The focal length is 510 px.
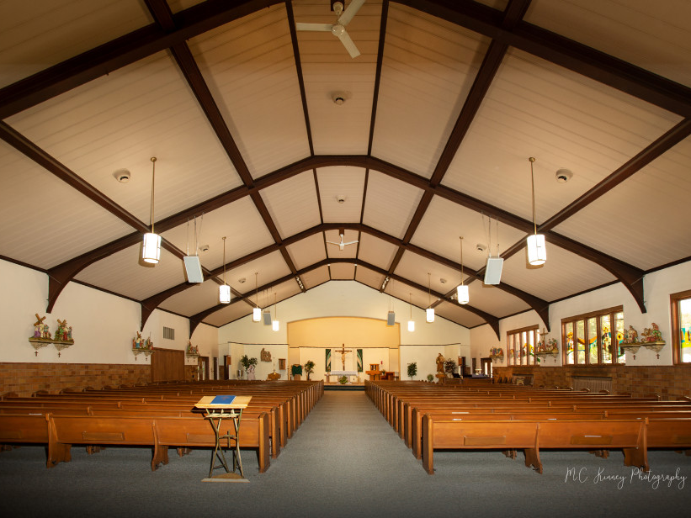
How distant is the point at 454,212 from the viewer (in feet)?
38.8

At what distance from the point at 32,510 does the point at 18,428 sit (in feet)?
6.80

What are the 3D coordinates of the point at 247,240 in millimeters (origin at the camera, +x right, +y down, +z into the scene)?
(-2809, -545, 14550)

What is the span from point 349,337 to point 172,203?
1780 centimetres

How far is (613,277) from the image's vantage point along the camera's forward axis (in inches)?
476

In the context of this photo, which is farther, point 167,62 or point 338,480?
point 167,62

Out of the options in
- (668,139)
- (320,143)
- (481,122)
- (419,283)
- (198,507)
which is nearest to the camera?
(198,507)

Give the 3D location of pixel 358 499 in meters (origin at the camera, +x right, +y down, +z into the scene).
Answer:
(0.12, 2.18, 4.58)

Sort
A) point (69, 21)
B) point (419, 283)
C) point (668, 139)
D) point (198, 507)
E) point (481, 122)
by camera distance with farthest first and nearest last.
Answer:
point (419, 283), point (481, 122), point (668, 139), point (69, 21), point (198, 507)

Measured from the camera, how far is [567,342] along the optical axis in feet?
49.2

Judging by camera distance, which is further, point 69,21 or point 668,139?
point 668,139

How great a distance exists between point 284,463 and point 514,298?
12895 millimetres

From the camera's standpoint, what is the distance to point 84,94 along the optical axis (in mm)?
6359

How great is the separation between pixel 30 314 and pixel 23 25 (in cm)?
723

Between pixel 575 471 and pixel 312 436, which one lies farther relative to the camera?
pixel 312 436

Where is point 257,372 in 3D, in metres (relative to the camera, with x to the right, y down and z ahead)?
(-4.36, 5.65, 25.21)

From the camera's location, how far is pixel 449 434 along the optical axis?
18.5ft

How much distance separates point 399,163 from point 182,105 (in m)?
4.79

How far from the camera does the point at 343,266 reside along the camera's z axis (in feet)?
75.4

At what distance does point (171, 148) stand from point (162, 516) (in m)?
5.90

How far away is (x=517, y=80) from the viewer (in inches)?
264

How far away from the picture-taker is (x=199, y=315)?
68.0 ft

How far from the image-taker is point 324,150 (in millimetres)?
10852
